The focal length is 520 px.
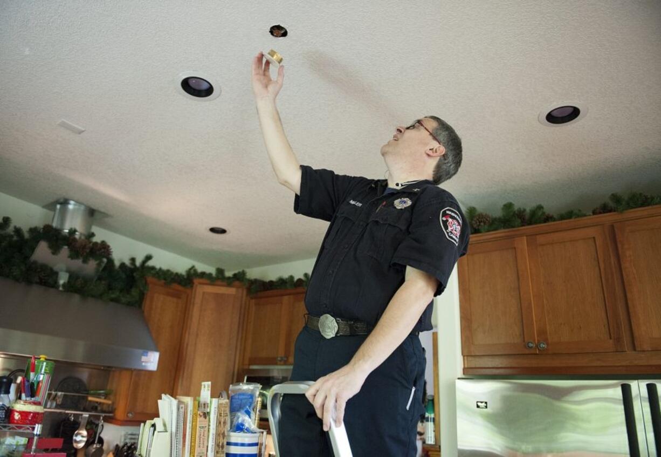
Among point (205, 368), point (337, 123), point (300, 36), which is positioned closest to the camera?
point (300, 36)

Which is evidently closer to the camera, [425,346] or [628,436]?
[628,436]

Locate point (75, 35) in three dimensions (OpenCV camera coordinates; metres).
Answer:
(-1.08, -0.82, 2.19)

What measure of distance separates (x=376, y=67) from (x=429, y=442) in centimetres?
250

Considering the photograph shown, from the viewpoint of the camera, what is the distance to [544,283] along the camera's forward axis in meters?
2.96

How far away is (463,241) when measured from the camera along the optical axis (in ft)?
4.18

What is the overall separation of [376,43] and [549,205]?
1.93m

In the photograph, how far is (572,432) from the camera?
253 centimetres

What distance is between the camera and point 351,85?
7.79 ft

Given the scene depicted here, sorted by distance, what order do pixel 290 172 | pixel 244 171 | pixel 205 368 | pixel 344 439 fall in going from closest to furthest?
pixel 344 439 < pixel 290 172 < pixel 244 171 < pixel 205 368

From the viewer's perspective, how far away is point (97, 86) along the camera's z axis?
253 centimetres

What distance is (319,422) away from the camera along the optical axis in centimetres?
108

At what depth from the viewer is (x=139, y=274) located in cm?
418

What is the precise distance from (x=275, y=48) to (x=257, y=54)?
85 millimetres

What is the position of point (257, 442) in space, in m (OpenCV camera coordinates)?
(-0.26, 0.75, 1.82)

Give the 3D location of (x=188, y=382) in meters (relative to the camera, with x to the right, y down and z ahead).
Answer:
(-1.16, 1.26, 4.23)

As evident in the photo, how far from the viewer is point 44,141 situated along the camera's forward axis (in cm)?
306

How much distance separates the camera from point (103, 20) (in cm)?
209

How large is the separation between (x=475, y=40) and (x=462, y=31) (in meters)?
0.08

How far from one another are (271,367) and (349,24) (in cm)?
312

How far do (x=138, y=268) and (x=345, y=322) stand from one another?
346cm

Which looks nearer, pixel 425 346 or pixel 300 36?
pixel 300 36

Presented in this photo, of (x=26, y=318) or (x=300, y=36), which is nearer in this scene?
(x=300, y=36)
